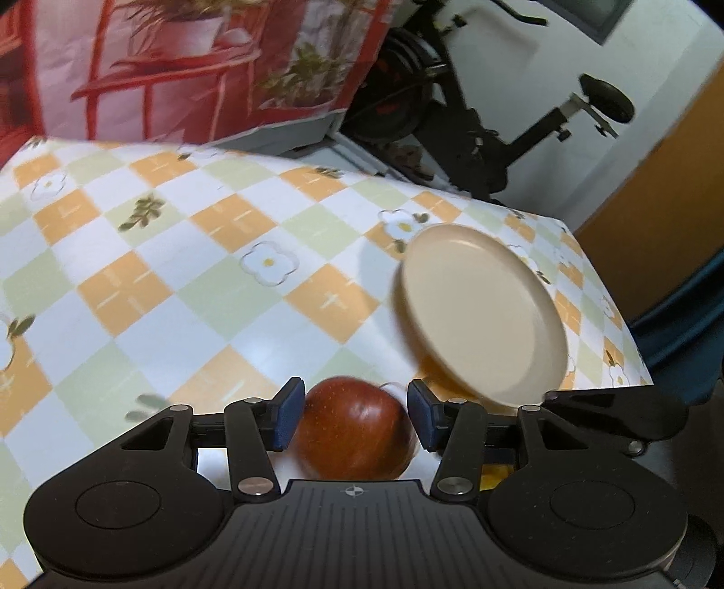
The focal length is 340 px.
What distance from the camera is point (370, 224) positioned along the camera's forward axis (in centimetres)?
32.6

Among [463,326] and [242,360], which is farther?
[463,326]

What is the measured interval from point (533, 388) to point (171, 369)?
28.7 centimetres

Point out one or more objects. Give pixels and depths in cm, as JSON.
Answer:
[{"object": "apple", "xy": [355, 431], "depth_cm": 13.8}, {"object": "checkered tabletop", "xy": [181, 272], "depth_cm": 22.2}]

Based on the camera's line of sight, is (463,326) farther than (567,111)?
No

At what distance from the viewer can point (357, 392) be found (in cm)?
14.9

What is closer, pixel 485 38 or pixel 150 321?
pixel 150 321

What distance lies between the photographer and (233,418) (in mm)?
92

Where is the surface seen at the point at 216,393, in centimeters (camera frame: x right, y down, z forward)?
(-8.4, 5.2, 18.8)

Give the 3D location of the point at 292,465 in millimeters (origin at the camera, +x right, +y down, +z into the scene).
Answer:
(-35, 90, 175)

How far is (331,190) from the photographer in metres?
0.336

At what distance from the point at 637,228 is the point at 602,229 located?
4.16 inches

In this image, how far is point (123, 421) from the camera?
0.507 ft

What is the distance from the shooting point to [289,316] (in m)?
0.236

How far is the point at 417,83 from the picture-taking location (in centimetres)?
98.0

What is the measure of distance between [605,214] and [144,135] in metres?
1.097

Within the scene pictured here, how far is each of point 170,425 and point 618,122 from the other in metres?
1.233

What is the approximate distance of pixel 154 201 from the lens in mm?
246
